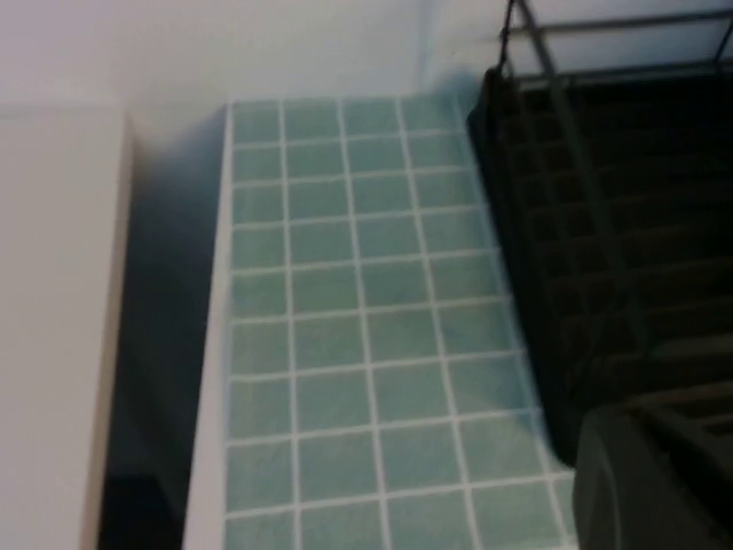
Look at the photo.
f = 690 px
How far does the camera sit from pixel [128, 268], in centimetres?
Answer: 79.3
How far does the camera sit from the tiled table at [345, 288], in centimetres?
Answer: 51.4
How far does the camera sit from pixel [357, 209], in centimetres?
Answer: 56.4
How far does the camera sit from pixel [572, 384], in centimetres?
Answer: 42.7
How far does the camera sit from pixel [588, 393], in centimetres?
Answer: 42.8
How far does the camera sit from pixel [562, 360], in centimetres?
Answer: 43.8
